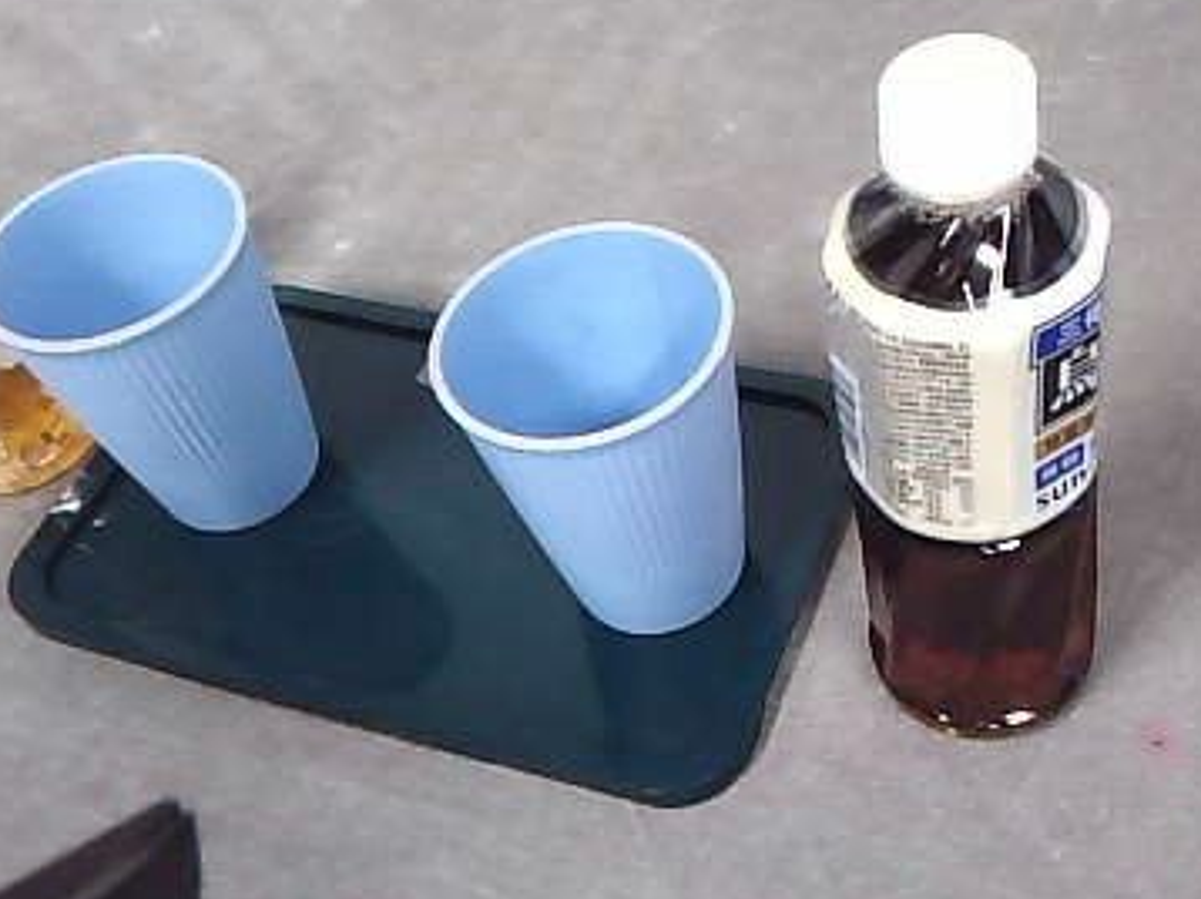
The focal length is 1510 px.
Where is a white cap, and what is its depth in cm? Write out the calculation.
Pixel: (957, 92)
Edge pixels: (959, 35), (959, 202)
Apparent size = 202 - 35 = 167 px
Physical size ≈ 3.2 cm
Depth = focal length · physical size / apparent size = 1510 · 3.2 / 167 = 28.9 cm
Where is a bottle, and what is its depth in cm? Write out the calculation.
Pixel: (964, 253)
Edge pixels: (832, 379), (1097, 388)
Apparent size = √((1097 - 832)² + (388 - 379)²) = 265 px
Physical size ≈ 5.8 cm
Depth = focal length · physical size / apparent size = 1510 · 5.8 / 265 = 33.0 cm
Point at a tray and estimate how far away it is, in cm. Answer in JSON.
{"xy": [390, 605], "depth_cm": 48.4}
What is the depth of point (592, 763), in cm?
43.7
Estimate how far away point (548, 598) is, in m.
0.476
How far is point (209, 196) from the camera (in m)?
0.469
